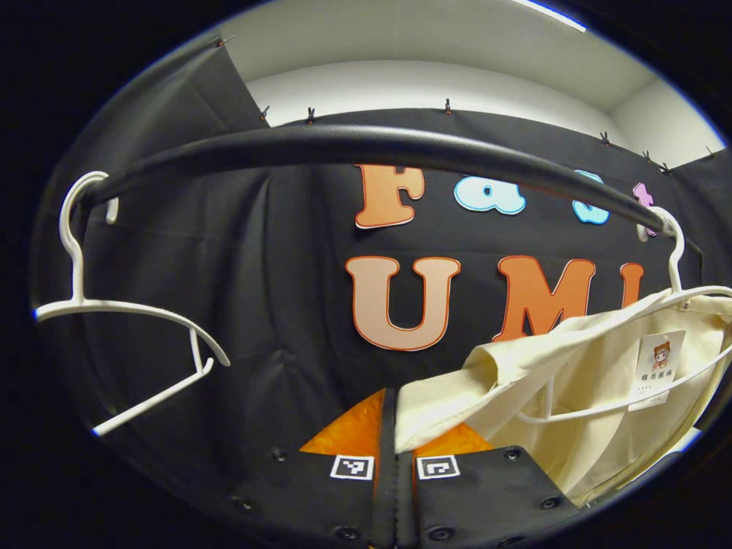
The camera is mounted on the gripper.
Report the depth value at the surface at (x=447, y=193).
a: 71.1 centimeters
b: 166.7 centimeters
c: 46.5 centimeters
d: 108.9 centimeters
a
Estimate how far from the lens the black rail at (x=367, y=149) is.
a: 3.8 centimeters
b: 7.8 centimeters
b
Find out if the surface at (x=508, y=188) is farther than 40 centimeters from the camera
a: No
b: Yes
b
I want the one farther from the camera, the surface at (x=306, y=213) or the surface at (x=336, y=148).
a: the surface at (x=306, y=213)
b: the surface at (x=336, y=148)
a
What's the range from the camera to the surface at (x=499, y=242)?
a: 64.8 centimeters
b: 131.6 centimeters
a
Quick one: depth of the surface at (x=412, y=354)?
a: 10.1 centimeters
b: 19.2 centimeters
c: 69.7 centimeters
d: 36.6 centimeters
c
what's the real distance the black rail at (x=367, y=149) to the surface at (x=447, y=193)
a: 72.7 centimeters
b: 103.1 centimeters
a
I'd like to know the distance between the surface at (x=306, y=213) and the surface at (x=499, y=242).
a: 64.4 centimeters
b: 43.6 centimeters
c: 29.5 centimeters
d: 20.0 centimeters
a
